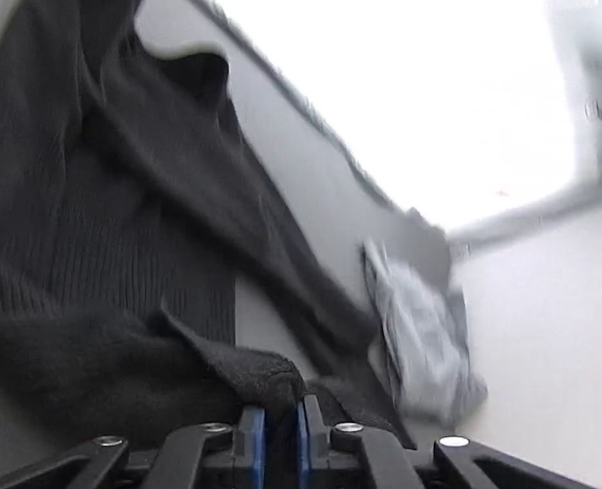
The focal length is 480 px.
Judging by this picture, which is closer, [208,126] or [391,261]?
[208,126]

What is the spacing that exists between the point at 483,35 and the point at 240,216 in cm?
43.6

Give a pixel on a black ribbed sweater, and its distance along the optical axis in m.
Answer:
(77,211), 0.281 m

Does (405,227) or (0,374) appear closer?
(0,374)

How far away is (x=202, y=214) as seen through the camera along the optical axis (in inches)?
14.34

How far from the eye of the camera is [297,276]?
0.481 metres

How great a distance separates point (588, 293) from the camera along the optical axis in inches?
31.76

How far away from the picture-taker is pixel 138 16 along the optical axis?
441 millimetres

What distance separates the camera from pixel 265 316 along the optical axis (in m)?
0.429

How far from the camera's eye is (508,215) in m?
0.958

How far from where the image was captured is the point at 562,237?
2.926 ft

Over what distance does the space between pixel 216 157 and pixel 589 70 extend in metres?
0.597

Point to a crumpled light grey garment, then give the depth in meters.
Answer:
(420,340), 0.664 meters

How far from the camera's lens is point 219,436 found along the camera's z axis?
98 mm

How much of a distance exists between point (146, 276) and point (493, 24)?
0.543m

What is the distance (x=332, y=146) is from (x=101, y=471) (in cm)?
74.4

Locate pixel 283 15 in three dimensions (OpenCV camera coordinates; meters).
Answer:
(-0.020, -0.299, 0.580)

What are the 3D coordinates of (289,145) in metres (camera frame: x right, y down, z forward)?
(-0.015, -0.132, 0.638)

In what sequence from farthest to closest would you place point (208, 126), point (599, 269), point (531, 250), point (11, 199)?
point (531, 250), point (599, 269), point (208, 126), point (11, 199)
